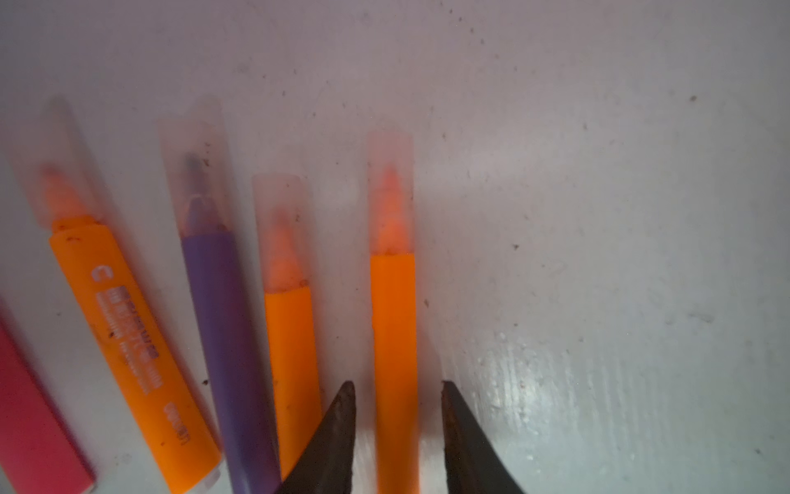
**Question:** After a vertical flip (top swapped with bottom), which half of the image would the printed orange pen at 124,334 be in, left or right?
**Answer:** left

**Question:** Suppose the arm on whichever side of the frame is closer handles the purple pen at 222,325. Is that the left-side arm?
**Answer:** yes

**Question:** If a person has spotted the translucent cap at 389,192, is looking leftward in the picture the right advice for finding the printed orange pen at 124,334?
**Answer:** yes

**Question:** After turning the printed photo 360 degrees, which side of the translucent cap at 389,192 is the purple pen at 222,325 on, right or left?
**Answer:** left

